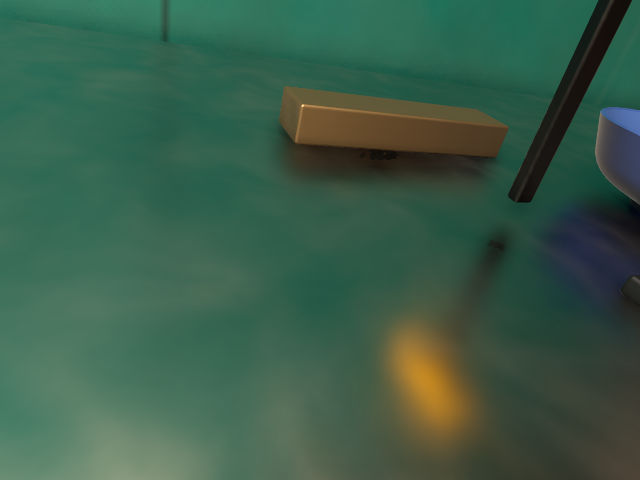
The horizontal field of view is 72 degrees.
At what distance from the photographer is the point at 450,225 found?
8.58 inches

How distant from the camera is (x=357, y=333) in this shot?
0.454ft

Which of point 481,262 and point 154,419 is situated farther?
point 481,262

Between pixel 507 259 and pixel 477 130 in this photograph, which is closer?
pixel 507 259

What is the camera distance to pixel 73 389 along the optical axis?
10.3 centimetres

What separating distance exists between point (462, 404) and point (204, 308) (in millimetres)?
79

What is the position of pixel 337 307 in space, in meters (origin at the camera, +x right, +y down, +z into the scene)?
(0.006, 0.022, 0.147)

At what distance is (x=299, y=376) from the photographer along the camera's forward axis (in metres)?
0.12

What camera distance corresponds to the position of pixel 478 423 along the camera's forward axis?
11.8 centimetres

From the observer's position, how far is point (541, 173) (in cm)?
22.6

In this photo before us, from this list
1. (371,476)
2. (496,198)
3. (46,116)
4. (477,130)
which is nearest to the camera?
(371,476)

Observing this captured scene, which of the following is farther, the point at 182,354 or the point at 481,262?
the point at 481,262

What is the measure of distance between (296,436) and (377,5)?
1.779 feet

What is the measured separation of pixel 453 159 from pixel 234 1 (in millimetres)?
322

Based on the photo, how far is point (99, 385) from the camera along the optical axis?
105mm

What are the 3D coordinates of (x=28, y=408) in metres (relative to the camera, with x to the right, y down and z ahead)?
(-0.064, 0.037, 0.097)

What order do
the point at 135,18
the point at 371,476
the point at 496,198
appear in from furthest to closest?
the point at 135,18
the point at 496,198
the point at 371,476

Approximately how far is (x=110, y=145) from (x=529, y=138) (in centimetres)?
35.5

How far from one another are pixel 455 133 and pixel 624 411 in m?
0.21

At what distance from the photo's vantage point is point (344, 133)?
0.28 meters

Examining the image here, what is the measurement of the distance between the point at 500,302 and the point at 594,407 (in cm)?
4.7

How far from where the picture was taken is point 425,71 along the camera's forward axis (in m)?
0.60

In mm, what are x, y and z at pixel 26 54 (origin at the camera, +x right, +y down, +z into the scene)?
(-211, -133, 318)
